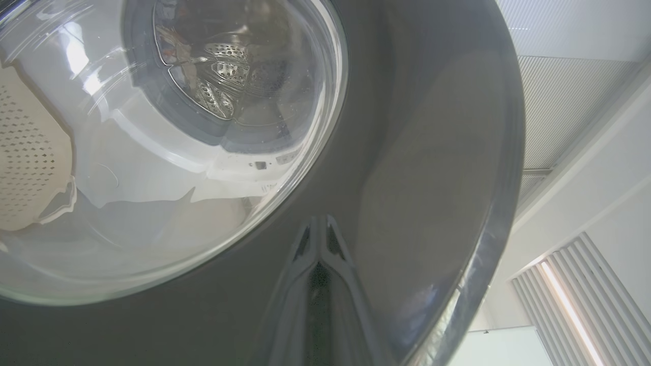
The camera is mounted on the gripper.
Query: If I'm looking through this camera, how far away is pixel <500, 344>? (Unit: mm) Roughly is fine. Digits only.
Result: 1197
